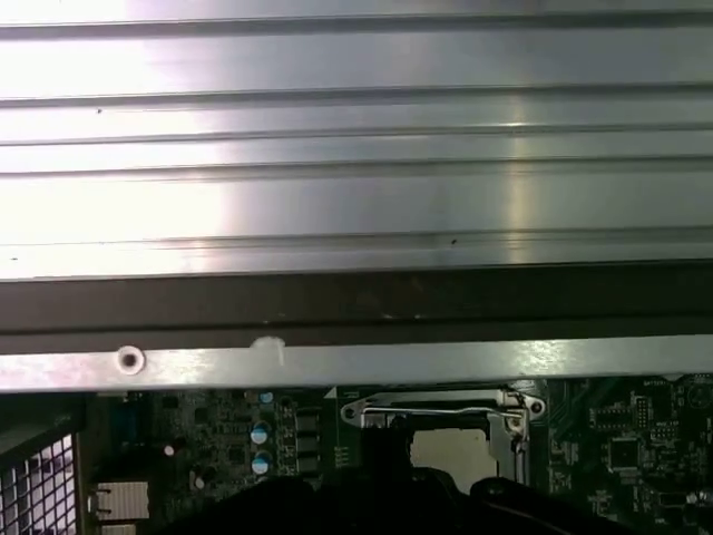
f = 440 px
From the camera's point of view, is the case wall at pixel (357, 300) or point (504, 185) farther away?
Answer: point (504, 185)
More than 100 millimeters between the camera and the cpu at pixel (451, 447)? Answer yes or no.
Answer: Yes
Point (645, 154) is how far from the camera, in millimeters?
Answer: 242
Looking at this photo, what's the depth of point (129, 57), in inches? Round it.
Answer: 9
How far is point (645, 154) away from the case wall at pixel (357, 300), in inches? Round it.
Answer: 10
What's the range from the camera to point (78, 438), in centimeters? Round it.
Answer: 19
